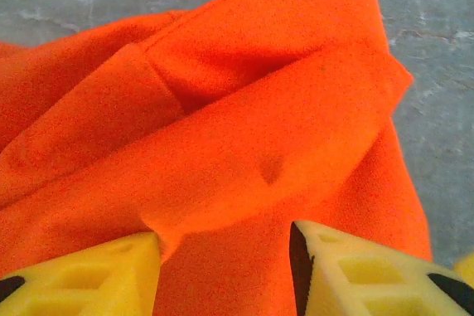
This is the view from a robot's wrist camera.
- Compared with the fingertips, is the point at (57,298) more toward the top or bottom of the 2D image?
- Bottom
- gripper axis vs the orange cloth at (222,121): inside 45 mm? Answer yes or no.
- Yes
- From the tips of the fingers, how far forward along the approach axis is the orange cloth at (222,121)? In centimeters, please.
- About 2.9 cm
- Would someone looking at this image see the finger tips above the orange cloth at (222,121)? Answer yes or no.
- No
